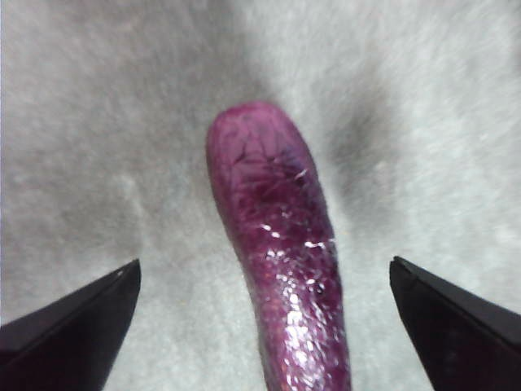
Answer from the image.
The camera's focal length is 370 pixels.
What distance is the purple eggplant at (269, 195) from the robot's fingertips? [centimetres]
2.8 cm

